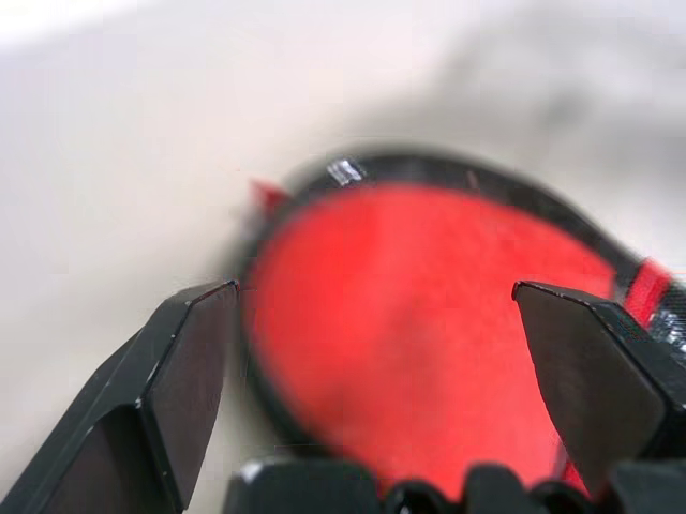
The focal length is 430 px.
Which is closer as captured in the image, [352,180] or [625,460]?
[625,460]

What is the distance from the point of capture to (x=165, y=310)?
0.074 m

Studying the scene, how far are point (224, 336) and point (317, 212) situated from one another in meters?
0.118

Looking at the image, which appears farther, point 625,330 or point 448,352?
point 448,352

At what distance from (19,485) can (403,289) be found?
0.148 m

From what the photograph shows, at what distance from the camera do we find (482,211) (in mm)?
216

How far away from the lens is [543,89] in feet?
1.037

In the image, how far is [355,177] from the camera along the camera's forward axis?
0.720 feet

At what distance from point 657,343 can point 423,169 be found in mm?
174

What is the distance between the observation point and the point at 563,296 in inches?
3.29

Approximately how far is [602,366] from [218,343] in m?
0.071

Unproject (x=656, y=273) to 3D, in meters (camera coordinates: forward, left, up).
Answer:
(0.201, -0.150, -0.006)

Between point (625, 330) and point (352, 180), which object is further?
point (352, 180)

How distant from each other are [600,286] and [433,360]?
0.311 ft

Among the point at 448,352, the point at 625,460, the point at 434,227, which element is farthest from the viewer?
the point at 434,227

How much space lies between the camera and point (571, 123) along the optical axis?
0.294 m

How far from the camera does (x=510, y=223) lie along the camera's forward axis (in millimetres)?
214

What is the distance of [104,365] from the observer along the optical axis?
64 mm

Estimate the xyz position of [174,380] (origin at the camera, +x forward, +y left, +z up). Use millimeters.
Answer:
(66, 26, -19)

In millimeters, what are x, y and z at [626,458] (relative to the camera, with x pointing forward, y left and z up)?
(64, -43, -30)

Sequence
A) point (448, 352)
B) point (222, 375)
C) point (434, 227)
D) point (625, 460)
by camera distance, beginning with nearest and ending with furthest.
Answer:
point (625, 460) < point (222, 375) < point (448, 352) < point (434, 227)

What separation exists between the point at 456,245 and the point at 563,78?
0.706 feet

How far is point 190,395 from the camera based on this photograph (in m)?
0.071
